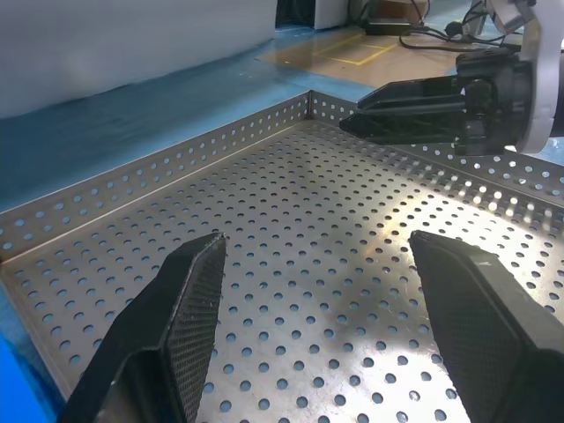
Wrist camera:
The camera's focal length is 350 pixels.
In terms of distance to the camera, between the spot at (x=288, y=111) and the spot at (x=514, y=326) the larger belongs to the spot at (x=288, y=111).
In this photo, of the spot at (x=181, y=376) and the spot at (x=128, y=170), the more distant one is the spot at (x=128, y=170).
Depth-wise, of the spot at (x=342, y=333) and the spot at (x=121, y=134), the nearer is the spot at (x=342, y=333).
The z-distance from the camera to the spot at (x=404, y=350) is 215 mm.
